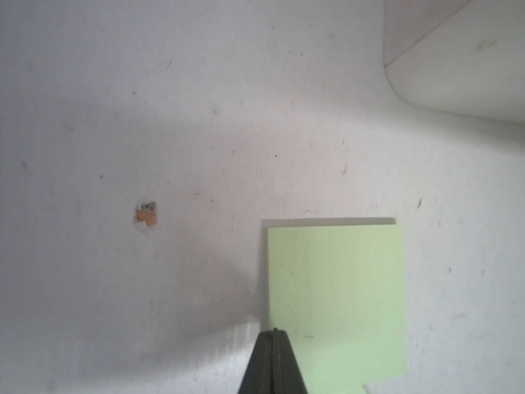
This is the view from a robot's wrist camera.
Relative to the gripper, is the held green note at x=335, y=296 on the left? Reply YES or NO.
NO

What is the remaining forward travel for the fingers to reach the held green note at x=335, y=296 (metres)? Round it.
Something like 0.02 m.

